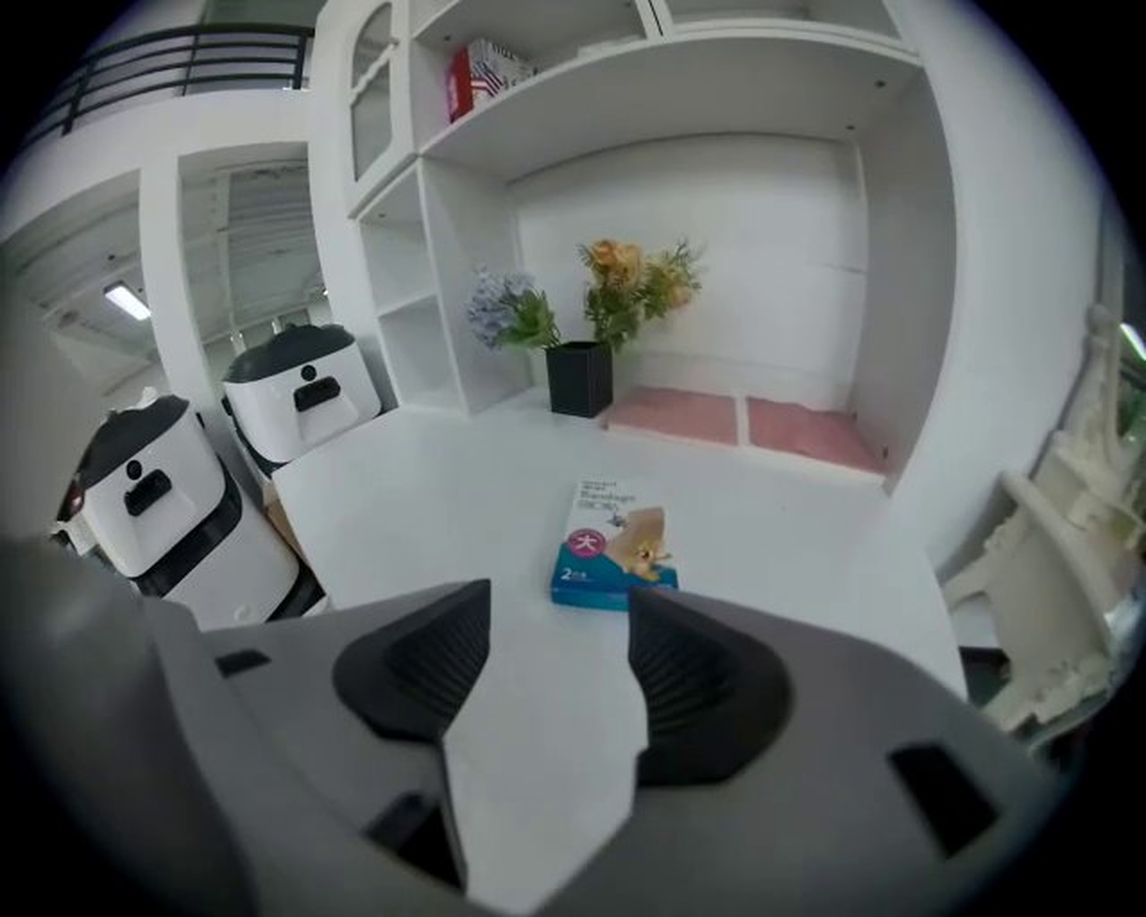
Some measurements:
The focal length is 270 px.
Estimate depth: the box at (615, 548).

205 mm

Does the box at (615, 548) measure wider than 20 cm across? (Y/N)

N

